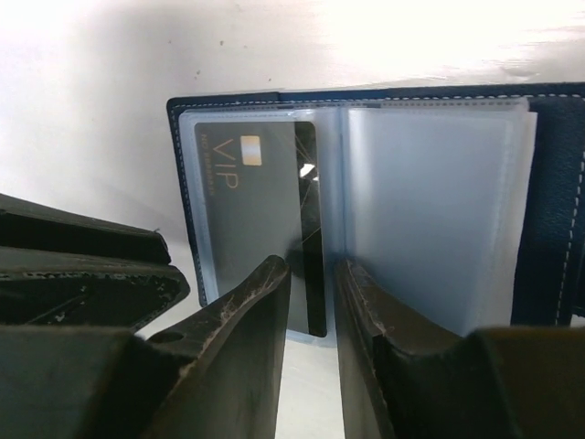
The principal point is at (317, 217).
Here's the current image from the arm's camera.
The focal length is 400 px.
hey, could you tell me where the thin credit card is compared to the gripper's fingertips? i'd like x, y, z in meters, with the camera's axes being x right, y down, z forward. -0.020, -0.042, 0.000
